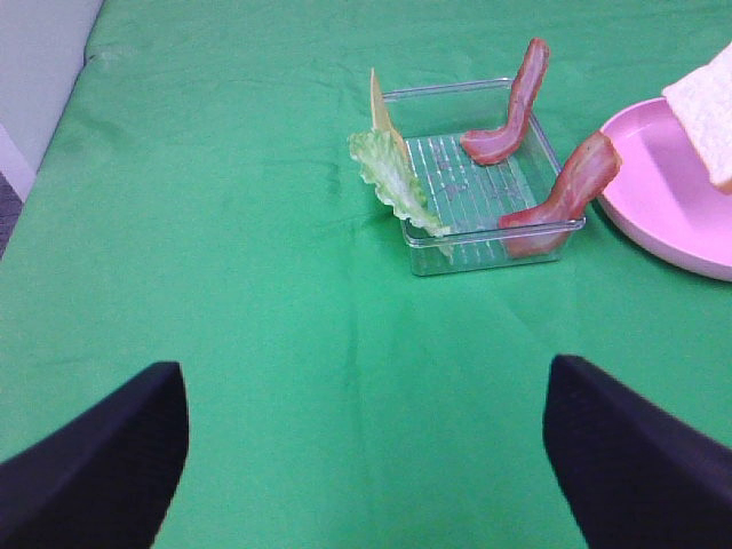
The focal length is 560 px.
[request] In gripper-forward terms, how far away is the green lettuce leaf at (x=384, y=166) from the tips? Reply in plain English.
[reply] 32.4 centimeters or so.
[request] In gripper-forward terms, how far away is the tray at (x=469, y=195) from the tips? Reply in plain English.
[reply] 38.5 centimeters or so.
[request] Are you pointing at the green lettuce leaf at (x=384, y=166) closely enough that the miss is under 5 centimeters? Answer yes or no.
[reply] Yes
